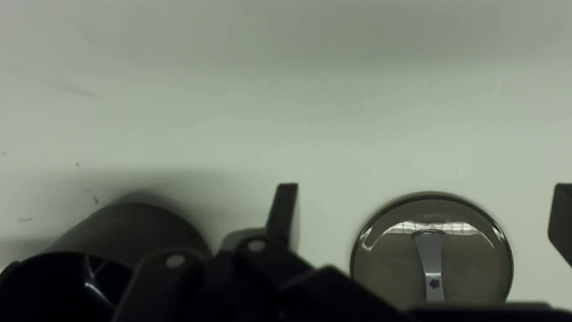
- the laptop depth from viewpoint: No laptop visible
